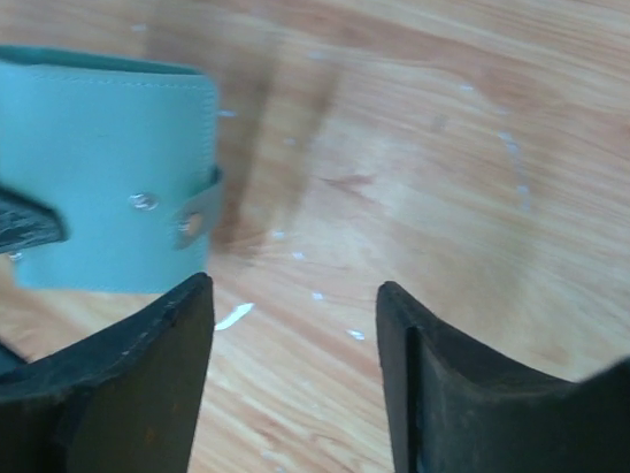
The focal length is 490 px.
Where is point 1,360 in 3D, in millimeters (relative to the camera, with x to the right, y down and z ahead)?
(-225, 89, 353)

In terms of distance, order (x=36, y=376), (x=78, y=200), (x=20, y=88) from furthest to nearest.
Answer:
(x=78, y=200) > (x=20, y=88) > (x=36, y=376)

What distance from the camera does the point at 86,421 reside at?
6.9 centimetres

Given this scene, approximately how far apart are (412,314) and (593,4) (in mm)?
144

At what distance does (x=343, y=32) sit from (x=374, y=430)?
0.607 feet

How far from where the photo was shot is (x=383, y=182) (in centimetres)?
21.7

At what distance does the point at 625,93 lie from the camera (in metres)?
0.175

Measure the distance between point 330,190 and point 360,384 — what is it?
0.309 ft

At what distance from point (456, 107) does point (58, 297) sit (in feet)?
0.885

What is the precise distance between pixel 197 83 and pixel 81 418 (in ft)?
0.421

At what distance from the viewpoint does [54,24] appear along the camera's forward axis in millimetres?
281

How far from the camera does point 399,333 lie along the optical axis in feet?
0.348

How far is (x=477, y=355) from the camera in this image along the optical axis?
0.087 metres

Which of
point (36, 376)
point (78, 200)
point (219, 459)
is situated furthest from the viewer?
point (219, 459)

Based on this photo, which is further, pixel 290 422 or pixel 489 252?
pixel 290 422

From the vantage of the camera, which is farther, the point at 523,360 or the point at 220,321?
the point at 220,321

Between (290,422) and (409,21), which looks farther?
(290,422)

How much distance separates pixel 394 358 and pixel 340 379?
0.134 metres

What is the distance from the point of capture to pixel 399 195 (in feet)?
0.705

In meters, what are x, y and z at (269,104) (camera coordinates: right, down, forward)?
(-0.021, -0.063, 0.233)

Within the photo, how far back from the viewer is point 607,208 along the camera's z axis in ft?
0.601

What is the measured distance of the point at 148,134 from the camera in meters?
0.177

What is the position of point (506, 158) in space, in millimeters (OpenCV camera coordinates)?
(76, -31, 195)
